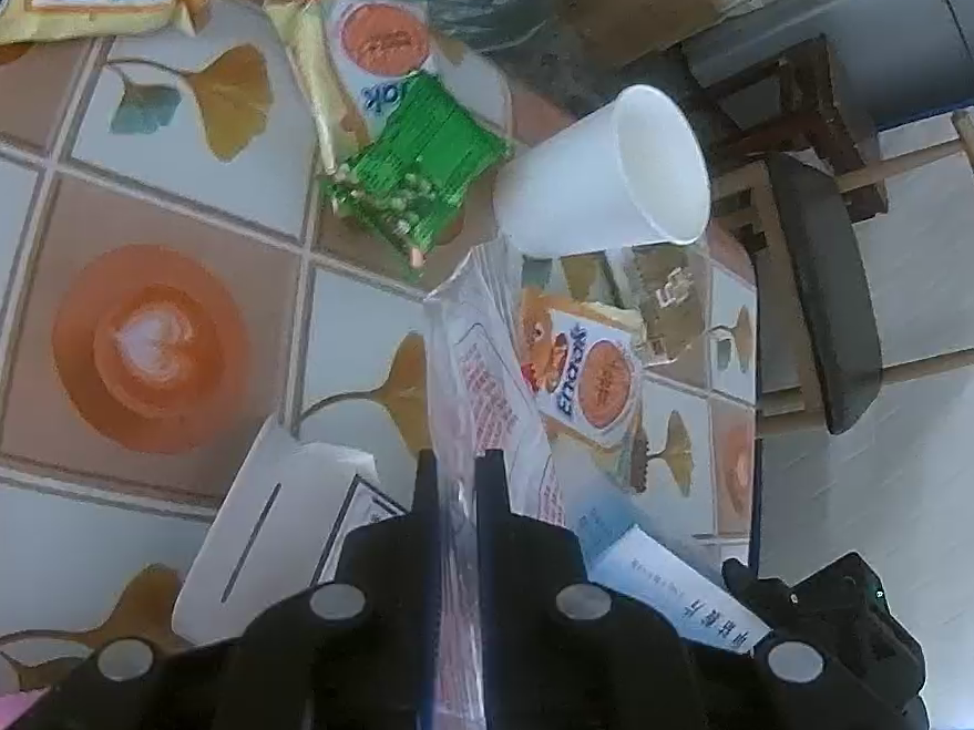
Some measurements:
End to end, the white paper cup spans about ten centimetres.
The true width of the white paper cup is six centimetres.
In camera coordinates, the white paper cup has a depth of twenty-six centimetres.
